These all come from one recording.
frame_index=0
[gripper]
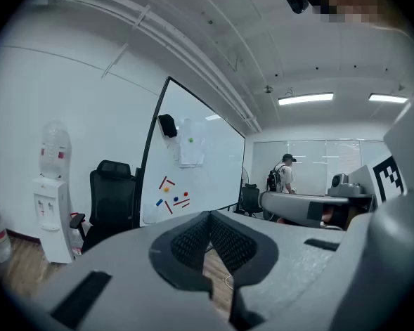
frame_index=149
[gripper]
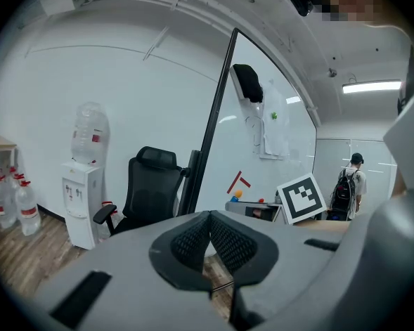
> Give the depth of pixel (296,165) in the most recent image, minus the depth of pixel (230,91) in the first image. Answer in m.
-1.26
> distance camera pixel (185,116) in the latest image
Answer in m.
1.08
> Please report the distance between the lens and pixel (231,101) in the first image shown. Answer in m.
2.00
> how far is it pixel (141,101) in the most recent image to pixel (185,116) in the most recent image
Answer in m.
0.49
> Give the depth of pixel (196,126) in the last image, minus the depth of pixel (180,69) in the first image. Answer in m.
-0.38
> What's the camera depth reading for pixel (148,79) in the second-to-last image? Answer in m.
1.16
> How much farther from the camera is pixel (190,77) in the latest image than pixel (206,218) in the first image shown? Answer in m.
0.93
